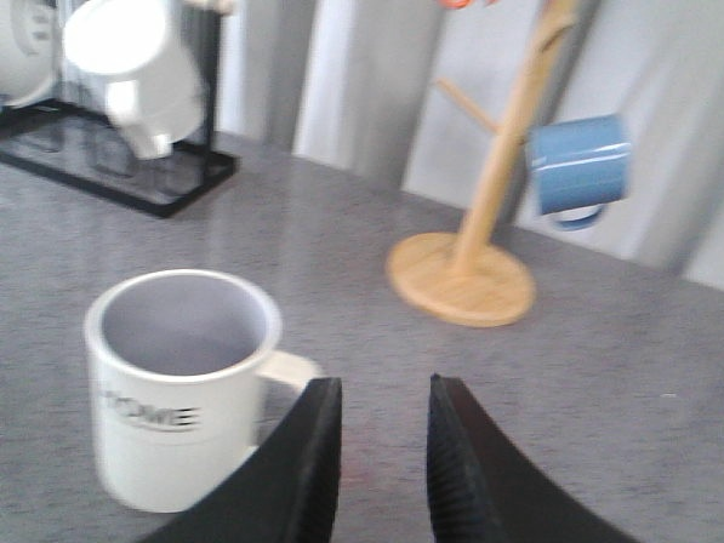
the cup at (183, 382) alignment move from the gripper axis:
Left 0.086 m; down 0.057 m.
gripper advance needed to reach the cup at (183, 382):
0.121 m.
